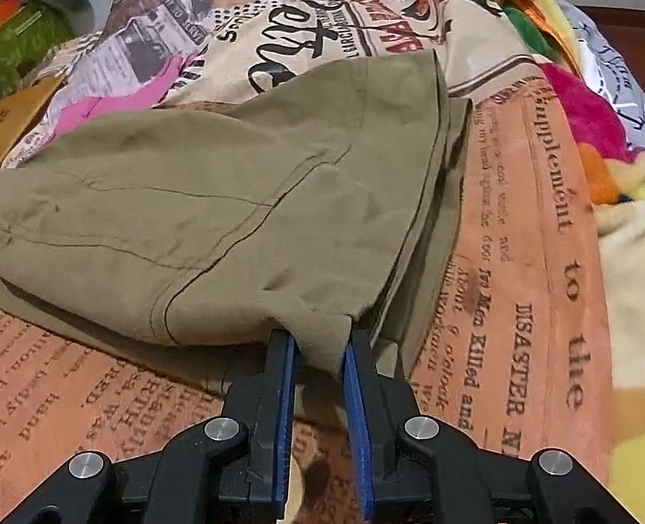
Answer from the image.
Input: Need to know the nearer one: pixel (618, 34) or pixel (39, 288).
Output: pixel (39, 288)
Input: Need to know the nearer one: pixel (590, 376) or pixel (525, 259).
Output: pixel (590, 376)
Input: Need to know the nearer one: pixel (483, 15) or pixel (580, 274).
Output: pixel (580, 274)
Input: In this image, is pixel (27, 359) over 70 millimeters away from the camera?
Output: yes
Input: Distance from pixel (590, 376) to pixel (27, 359) (millimetres)? Number only.
Output: 264
